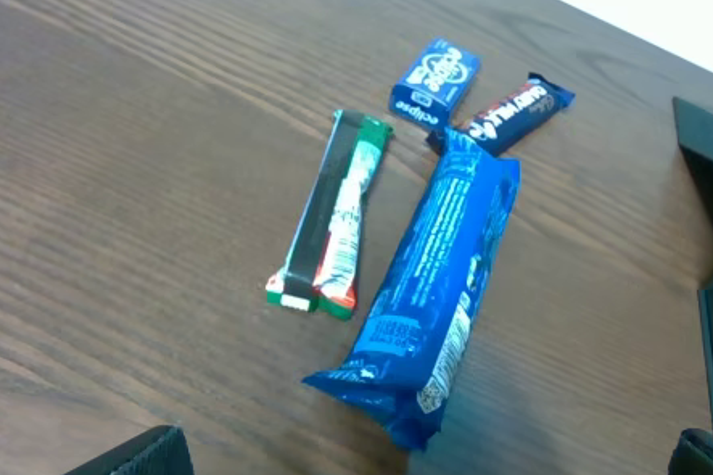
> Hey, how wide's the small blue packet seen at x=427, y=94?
around 4 cm
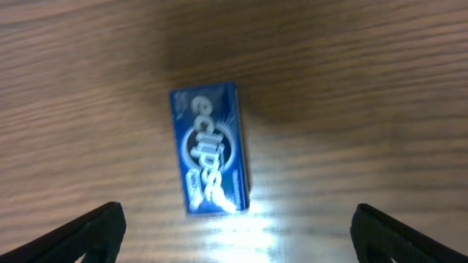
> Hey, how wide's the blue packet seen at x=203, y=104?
around 4 cm
